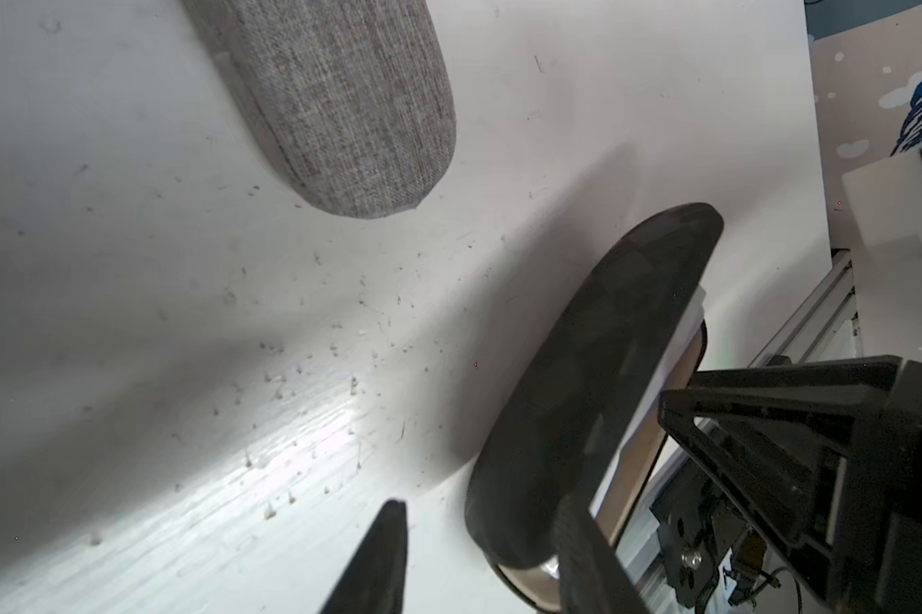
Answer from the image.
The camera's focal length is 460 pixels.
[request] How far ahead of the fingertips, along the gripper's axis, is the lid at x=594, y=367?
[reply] 64 mm
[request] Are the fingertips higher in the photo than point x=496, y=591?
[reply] yes
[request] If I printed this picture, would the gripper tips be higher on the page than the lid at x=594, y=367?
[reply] no
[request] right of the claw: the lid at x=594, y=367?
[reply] yes
